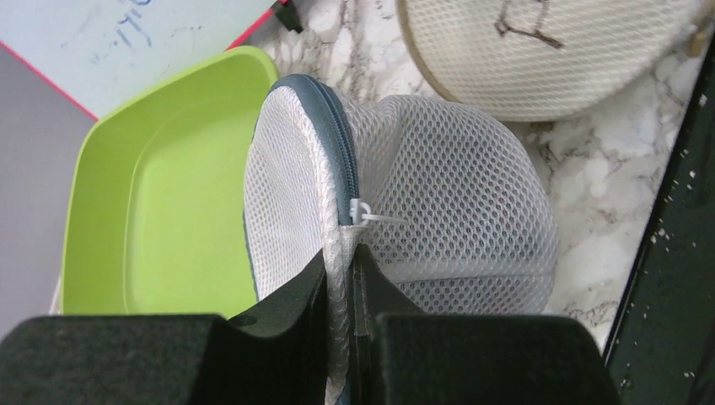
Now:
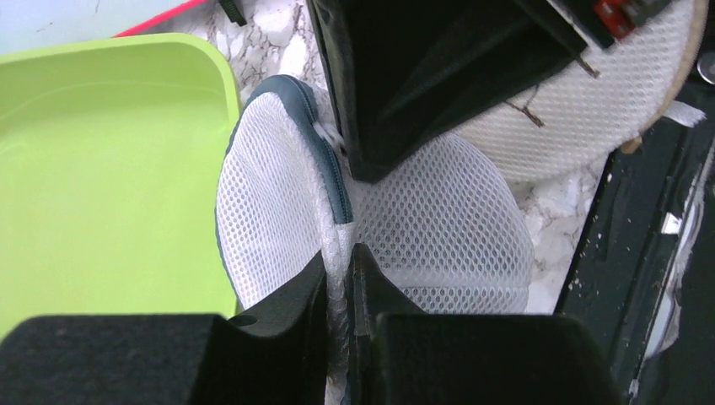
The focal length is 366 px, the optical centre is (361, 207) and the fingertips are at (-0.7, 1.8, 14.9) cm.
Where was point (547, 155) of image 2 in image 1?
[576, 80]
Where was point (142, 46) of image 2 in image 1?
[218, 64]
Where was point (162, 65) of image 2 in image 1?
[235, 78]
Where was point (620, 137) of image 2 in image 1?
[667, 35]
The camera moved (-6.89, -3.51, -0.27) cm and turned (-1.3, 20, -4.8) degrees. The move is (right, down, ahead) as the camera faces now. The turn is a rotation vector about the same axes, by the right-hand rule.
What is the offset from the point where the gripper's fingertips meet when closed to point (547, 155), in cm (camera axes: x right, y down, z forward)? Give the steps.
Same point in image 1: (576, 80)
Lens distortion: small
Corrected for the turn = (576, 80) rotated by (1.3, -20, 4.8) degrees = (438, 99)
Disparity in x = 438 - 547 = -109 px
Pixels from centre = 438 - 361 = 77 px
Depth = (focal length * move right - pixels from centre * move ahead) / disparity = (366 * (-6.89) - 77 * (-0.27)) / (-109) = (-2521.74 - (-20.79)) / (-109) = -2500.95 / (-109) = 22.9 cm
Right of the camera: about 11.8 cm
Down from the camera: about -3.2 cm
From the fingertips = (right, down, depth) - fingertips = (11.8, -3.2, 22.9) - (-0.7, 1.8, 14.9) = (12.5, -5.0, 8.0) cm
Is that point where the fingertips would close? no
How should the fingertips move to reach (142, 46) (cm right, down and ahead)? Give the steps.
Same point in image 1: (218, 64)
Lens distortion: small
Corrected for the turn = (218, 64) rotated by (1.3, -20, 4.8) degrees = (54, -1)
Disparity in x = 54 - 142 = -88 px
Pixels from centre = 54 - 361 = -307 px
Depth = (focal length * move right - pixels from centre * move ahead) / disparity = (366 * (-6.89) - (-307) * (-0.27)) / (-88) = (-2521.74 - 82.89) / (-88) = -2604.63 / (-88) = 29.6 cm
Right of the camera: about -18.0 cm
Down from the camera: about -13.1 cm
From the fingertips = (right, down, depth) - fingertips = (-18.0, -13.1, 29.6) - (-0.7, 1.8, 14.9) = (-17.3, -14.9, 14.7) cm
Is that point where the fingertips would close? no
